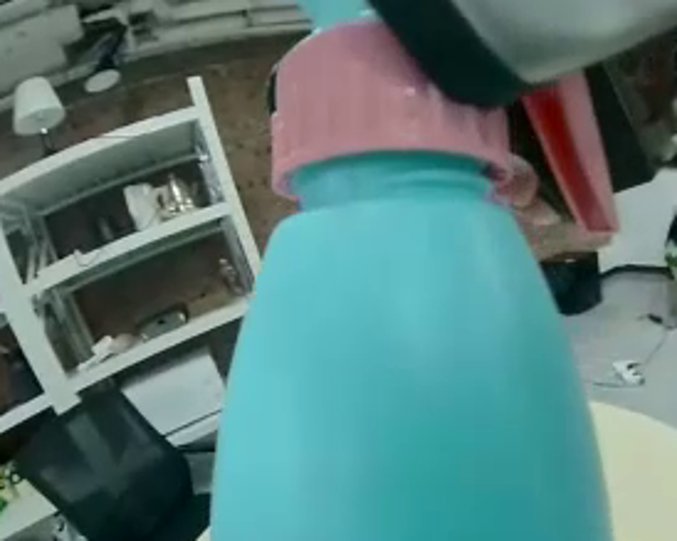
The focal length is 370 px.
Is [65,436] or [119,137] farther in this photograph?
[119,137]

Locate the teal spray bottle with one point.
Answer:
[416,534]

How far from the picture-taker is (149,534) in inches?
42.42

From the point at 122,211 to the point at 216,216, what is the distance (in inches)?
32.71

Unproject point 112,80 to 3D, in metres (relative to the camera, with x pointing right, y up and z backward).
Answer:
(-1.015, 0.884, -1.599)

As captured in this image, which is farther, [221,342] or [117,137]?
[221,342]

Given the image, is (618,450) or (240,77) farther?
(240,77)

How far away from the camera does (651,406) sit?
4.845 ft

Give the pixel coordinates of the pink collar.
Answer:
[369, 139]

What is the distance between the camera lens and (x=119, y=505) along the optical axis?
101.6cm

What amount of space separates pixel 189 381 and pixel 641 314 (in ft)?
10.976

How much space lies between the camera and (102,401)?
1.254 metres

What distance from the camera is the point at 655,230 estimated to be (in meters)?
3.302

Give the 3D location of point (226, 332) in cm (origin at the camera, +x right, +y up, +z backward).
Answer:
(-70.0, -36.1, -230.3)

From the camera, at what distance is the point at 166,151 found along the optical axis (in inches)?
76.54

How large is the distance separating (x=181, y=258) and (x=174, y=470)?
125.3 centimetres

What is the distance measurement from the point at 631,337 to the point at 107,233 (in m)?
3.348

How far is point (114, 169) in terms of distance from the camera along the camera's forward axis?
72.94 inches

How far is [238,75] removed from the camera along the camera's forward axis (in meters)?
2.334
